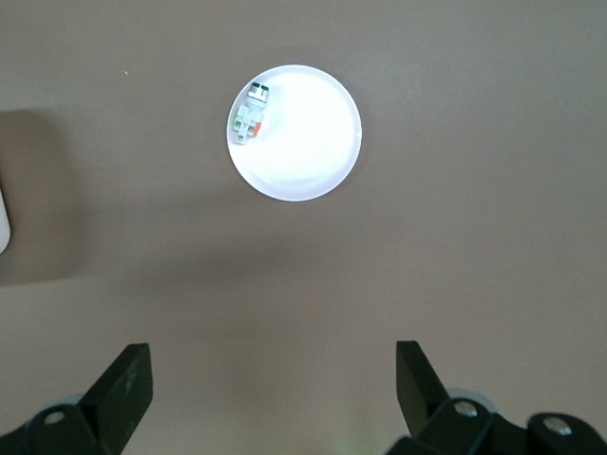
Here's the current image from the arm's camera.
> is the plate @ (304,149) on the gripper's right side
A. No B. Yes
B.
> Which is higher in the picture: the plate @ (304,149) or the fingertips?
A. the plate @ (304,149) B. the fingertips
A.
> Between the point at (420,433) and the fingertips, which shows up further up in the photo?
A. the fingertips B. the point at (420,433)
A.
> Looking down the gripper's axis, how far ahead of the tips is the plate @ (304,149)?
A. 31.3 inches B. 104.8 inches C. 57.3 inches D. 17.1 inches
D.
